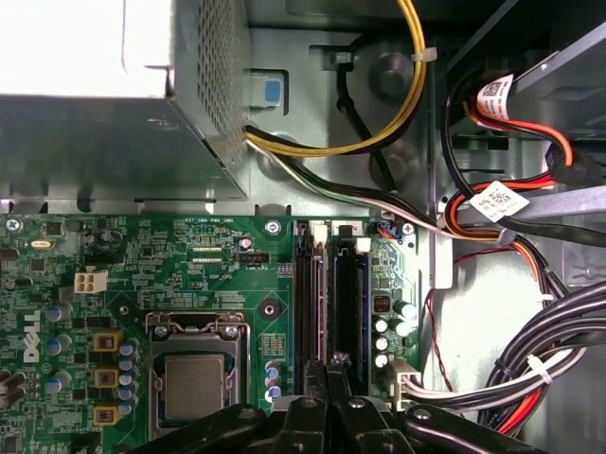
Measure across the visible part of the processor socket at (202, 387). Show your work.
True size ≈ 3.0 cm
Edge pixels: (164, 387), (224, 387)
Size in pixels = 224 - 164 = 60 px
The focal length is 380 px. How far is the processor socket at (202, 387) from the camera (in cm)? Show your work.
Distance = focal length * true size / size in pixels = 380 * 3.0 / 60 = 19.0 cm
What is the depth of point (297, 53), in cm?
21.4
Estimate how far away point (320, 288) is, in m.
0.195
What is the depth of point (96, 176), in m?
0.130
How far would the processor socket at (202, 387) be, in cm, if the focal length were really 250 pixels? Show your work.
Distance = focal length * true size / size in pixels = 250 * 3.0 / 60 = 12.5 cm
